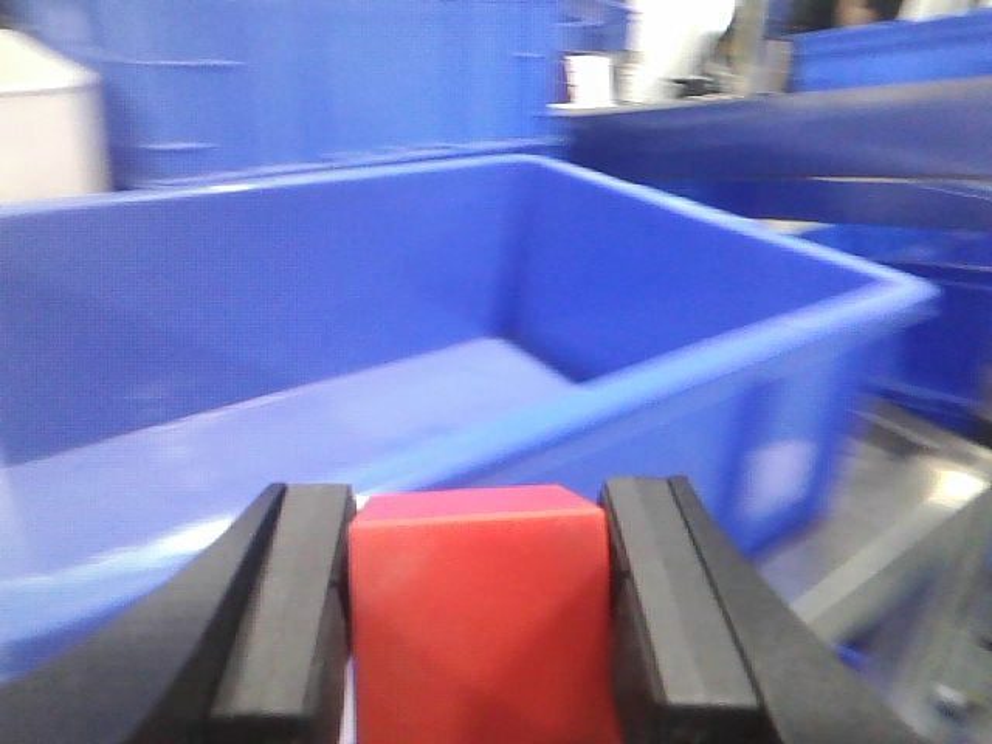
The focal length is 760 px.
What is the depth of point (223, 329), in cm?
55.0
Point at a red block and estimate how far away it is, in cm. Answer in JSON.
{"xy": [481, 585], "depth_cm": 9.7}
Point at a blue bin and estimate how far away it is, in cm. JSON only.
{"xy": [225, 89], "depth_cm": 54.9}
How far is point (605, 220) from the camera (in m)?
0.604
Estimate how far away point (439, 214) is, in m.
0.629
